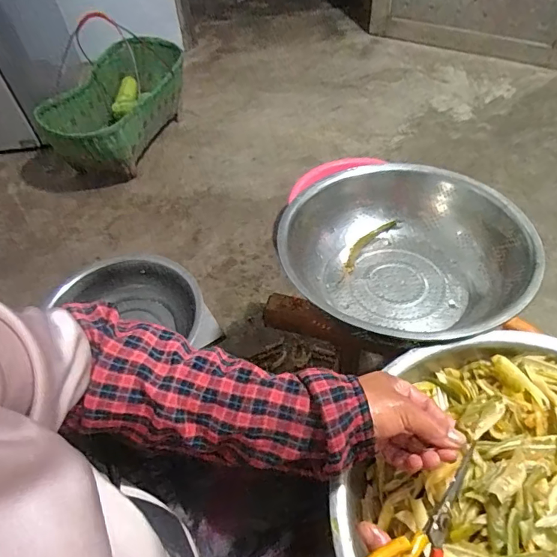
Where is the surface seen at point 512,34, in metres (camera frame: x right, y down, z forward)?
(0.950, -0.989, 1.853)

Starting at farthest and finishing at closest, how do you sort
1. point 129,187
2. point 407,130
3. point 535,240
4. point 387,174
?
point 407,130
point 129,187
point 387,174
point 535,240

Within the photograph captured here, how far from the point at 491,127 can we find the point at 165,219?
1139mm

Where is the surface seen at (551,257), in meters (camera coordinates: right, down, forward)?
(0.694, -0.053, 1.161)

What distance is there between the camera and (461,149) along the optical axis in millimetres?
1502

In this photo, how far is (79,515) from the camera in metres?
0.263

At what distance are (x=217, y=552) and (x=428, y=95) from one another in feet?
5.492

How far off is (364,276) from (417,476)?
32.1cm

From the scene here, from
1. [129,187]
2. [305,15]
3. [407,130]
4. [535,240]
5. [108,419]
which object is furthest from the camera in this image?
[305,15]

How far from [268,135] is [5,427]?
142.7 centimetres

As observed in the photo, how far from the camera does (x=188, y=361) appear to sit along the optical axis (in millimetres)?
375

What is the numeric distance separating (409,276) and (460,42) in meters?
1.660

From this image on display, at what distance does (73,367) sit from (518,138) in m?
1.607

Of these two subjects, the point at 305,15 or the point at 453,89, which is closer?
the point at 453,89

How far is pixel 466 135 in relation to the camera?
1.549 m

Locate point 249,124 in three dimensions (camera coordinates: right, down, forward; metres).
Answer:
(-0.099, -0.535, 1.588)

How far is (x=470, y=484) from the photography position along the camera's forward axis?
42.0 cm

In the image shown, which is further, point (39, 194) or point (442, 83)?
point (442, 83)

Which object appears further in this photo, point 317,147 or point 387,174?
point 317,147

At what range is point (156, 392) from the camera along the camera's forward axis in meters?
0.360

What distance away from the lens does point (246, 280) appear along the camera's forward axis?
1155mm

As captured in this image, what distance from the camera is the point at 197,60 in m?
1.877

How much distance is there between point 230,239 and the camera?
1.246 meters
